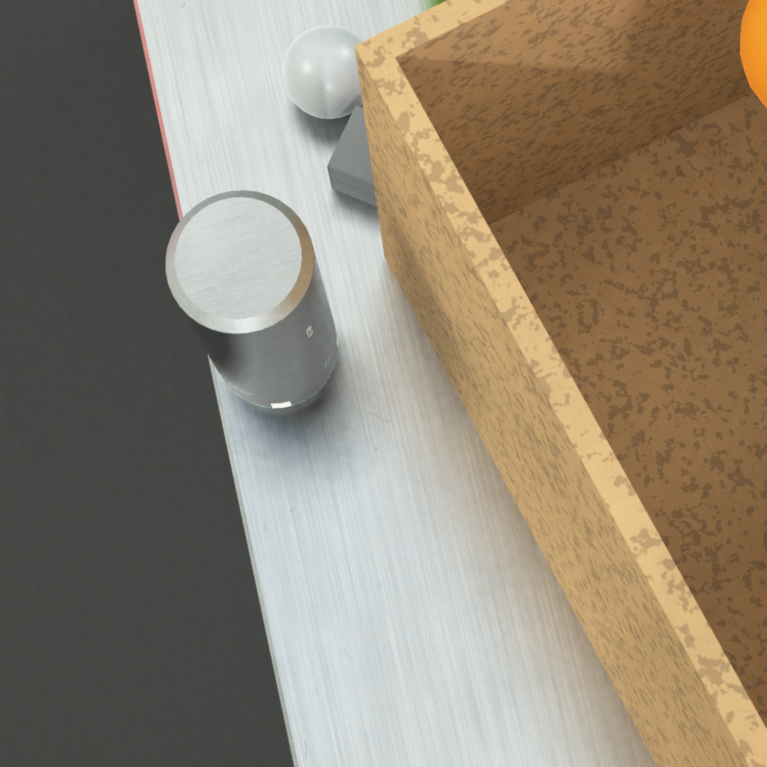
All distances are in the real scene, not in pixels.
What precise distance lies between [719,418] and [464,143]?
6.87 inches

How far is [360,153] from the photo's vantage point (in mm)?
719

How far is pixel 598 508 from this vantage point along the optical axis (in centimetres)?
50.7

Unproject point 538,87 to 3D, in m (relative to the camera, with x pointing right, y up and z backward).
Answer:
(0.055, 0.106, -0.610)

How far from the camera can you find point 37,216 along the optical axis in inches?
60.29

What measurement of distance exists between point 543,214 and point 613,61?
4.88 inches

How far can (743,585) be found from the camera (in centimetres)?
69.9

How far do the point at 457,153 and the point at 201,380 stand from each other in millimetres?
882

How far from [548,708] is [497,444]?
112 mm

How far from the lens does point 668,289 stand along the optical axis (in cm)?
72.8

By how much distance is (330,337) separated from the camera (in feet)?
2.268

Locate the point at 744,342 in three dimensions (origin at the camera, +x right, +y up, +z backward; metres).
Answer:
(0.152, 0.017, -0.722)

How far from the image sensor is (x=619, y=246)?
28.88 inches

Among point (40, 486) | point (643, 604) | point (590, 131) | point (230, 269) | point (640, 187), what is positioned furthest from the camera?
point (40, 486)

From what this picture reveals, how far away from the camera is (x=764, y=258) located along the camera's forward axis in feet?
2.394

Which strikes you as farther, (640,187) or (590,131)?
(640,187)

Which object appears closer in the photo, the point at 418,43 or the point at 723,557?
the point at 418,43

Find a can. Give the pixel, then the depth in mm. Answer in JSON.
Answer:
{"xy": [254, 297], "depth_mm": 599}
